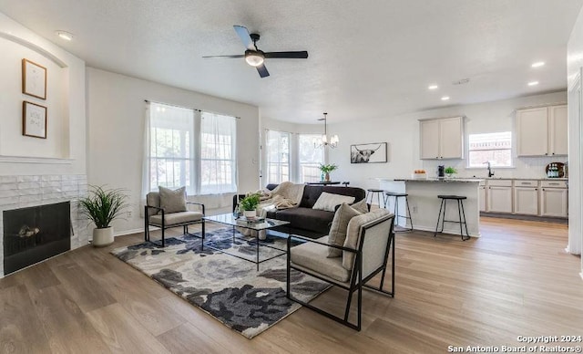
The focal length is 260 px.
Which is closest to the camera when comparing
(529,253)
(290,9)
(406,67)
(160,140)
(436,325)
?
(436,325)

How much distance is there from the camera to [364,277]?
2.11 metres

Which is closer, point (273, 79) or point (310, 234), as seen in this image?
point (310, 234)

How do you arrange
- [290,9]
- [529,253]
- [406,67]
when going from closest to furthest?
[290,9] < [529,253] < [406,67]

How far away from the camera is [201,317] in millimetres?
2135

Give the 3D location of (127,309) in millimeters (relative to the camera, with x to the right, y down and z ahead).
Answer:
(-1403, 1131, 2232)

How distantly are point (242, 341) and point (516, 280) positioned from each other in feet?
9.47

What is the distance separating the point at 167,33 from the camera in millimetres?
3238

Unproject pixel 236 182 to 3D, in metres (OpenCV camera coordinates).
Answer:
(-1.37, 0.15, 6.51)

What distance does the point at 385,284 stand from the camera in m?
2.71

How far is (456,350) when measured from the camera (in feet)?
5.65

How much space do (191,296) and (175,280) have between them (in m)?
0.45

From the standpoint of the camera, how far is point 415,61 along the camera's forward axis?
4.09m

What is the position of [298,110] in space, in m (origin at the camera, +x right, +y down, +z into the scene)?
(0.20, -1.89, 7.50)

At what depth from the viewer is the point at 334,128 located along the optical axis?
9484 mm

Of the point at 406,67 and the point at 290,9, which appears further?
the point at 406,67

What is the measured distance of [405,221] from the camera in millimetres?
5359

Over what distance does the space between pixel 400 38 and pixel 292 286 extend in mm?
3272

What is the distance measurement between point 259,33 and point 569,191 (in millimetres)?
4641

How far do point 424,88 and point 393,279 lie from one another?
4.50 metres

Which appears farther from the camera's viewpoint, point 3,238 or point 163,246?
point 163,246

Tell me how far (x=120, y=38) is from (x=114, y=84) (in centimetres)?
151

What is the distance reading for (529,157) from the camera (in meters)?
6.15
